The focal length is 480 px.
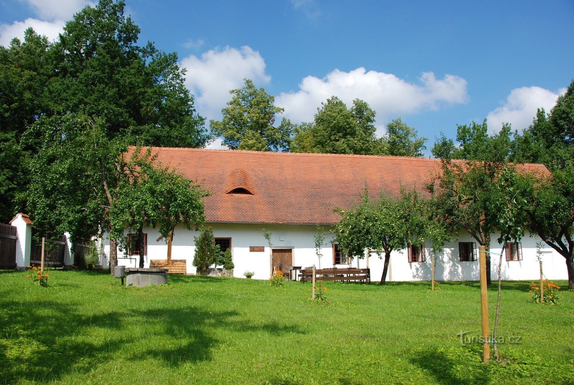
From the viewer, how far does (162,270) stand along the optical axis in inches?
567

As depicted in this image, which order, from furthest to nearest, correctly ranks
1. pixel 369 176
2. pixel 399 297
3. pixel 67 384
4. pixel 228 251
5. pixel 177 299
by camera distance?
pixel 369 176, pixel 228 251, pixel 399 297, pixel 177 299, pixel 67 384

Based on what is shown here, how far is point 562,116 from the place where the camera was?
37.5 meters

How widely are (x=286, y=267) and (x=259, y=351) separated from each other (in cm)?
1745

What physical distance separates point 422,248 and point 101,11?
2662cm

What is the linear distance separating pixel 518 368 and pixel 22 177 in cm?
2839

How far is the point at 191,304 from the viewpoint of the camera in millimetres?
11117

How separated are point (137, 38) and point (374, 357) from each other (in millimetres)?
33262

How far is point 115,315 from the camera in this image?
925cm

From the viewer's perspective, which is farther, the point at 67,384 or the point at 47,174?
the point at 47,174

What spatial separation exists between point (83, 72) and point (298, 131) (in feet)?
68.9

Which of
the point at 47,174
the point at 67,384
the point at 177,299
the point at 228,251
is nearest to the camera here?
the point at 67,384

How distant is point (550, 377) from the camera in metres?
6.40

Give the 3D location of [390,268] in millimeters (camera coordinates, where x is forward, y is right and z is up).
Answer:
(25578, 5508, -4054)

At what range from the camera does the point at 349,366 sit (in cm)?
674

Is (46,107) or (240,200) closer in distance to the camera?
(240,200)

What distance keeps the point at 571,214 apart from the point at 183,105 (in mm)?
25987

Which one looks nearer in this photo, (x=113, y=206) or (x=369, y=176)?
(x=113, y=206)

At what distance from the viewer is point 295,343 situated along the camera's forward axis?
25.7ft

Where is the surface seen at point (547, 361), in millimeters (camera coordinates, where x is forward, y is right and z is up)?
(6953, 3759, -2440)

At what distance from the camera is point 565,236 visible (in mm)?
18281

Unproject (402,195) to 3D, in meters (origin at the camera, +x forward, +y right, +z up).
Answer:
(21.36, 5.11, -0.14)

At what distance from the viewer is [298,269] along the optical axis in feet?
74.3
